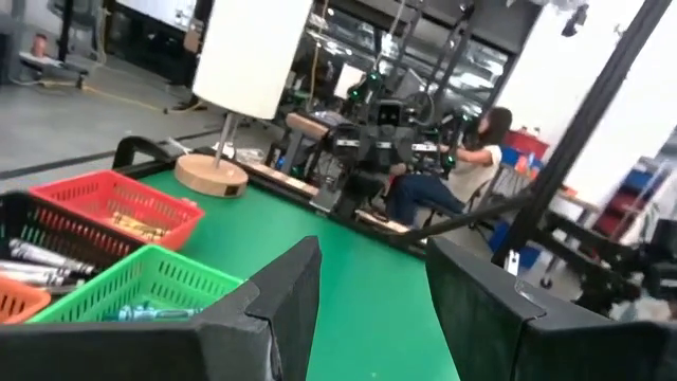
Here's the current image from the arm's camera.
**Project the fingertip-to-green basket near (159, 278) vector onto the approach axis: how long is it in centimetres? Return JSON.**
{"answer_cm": 21.8}

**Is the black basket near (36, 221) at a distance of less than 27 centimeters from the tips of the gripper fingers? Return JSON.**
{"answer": false}

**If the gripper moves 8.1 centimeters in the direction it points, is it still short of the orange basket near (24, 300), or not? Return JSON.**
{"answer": true}

